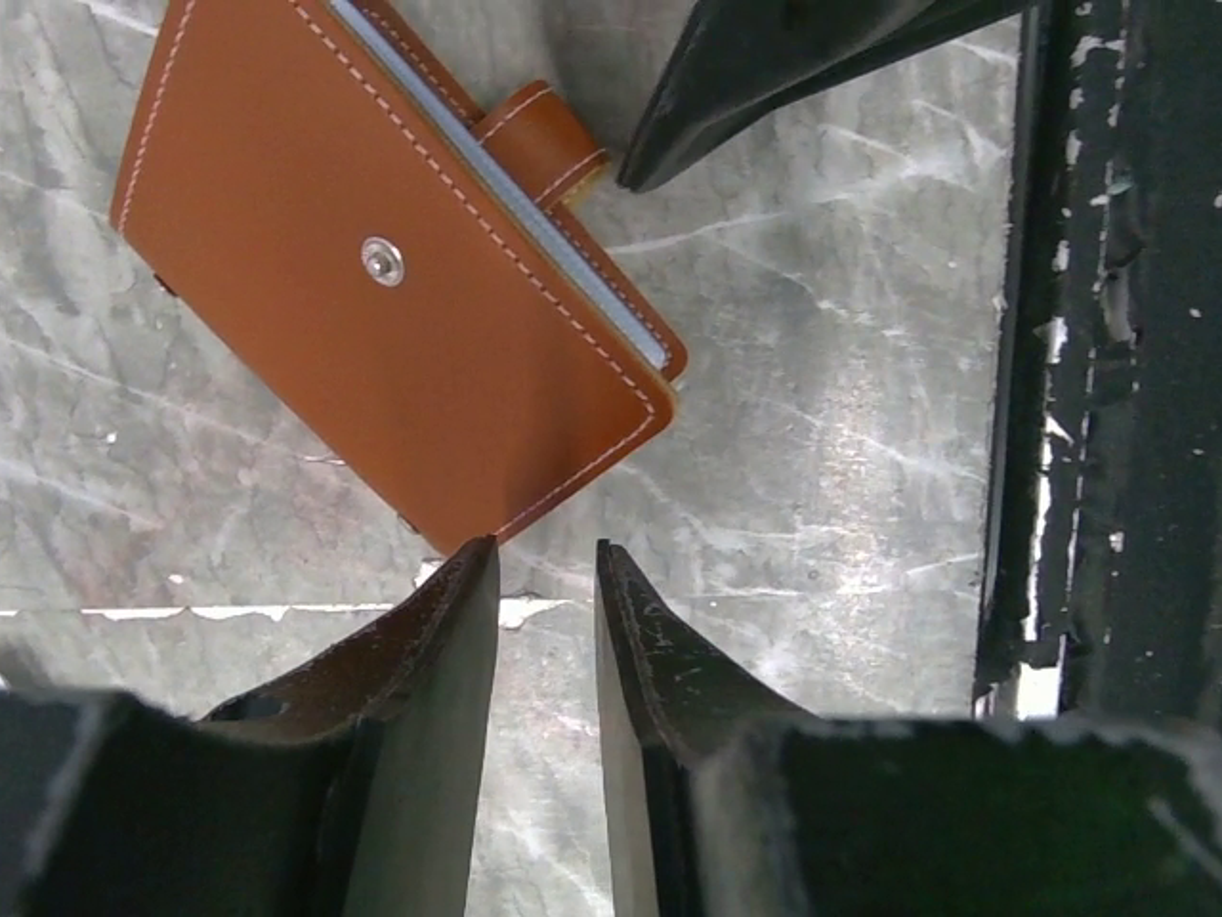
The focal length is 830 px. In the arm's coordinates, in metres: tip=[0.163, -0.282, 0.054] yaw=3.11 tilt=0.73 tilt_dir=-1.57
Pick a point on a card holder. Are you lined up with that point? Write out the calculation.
Card holder: at (337, 205)
Spot straight below the gripper: (560, 508)
Gap right in the picture ≈ -0.036 m
Gap up in the picture ≈ 0.061 m
Picture right, in the arm's axes = (cos(yaw), sin(yaw)) = (cos(3.11), sin(3.11)) = (-1.000, 0.032)
Picture up, in the arm's axes = (-sin(yaw), cos(yaw)) = (-0.032, -1.000)
Move = gap right · picture right + gap up · picture up = -0.036 · (-1.000, 0.032) + 0.061 · (-0.032, -1.000) = (0.034, -0.062) m
Target = tip + move = (0.163, -0.282) + (0.034, -0.062) = (0.197, -0.344) m
Length of the move = √(0.034² + (-0.062)²) = 0.071 m
Lined up (within 0.02 m)? 0.071 ≥ 0.02, so no
